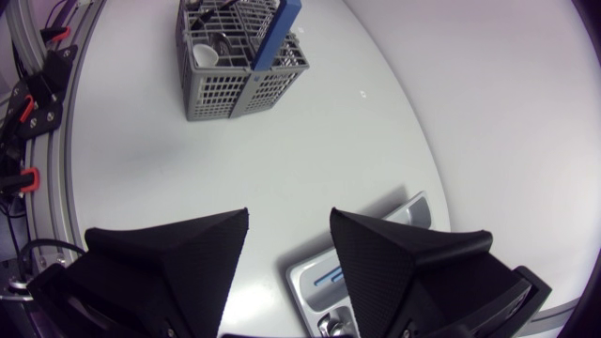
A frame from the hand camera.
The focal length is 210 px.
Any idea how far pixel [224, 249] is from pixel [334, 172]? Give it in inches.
12.2
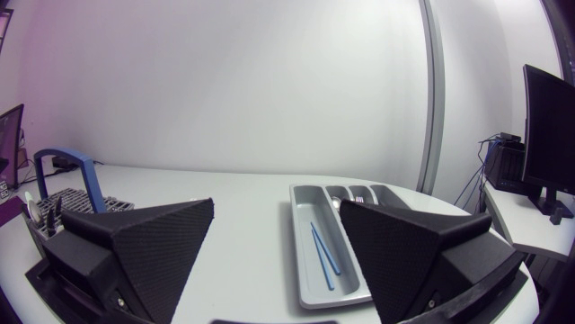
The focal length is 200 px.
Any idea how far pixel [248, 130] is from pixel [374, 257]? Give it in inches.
29.5
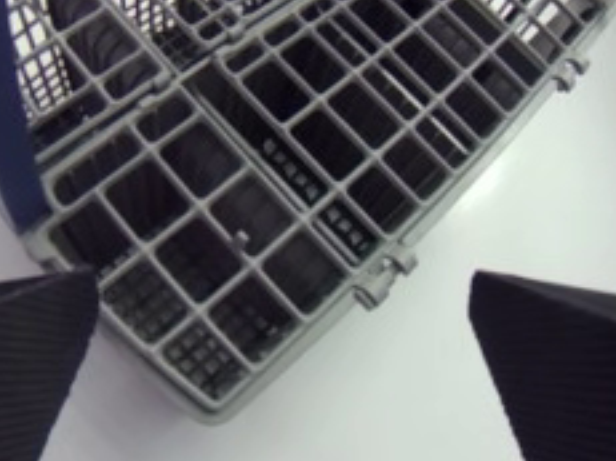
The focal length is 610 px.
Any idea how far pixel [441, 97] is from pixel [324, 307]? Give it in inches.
2.8
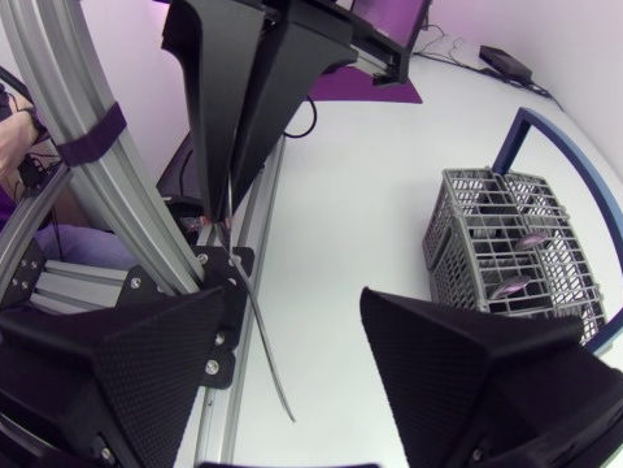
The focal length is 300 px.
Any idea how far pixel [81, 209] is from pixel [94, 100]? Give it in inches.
57.4
